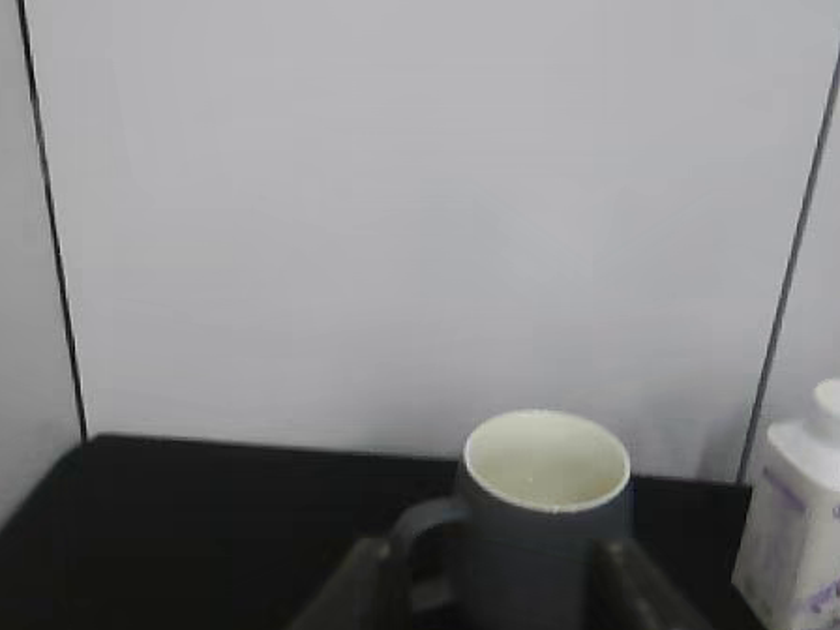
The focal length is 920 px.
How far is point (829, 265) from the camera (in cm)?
50.3
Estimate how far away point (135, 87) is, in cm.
47.0
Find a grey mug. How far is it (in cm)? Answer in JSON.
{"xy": [535, 542], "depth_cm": 39.6}
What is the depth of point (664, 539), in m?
0.507
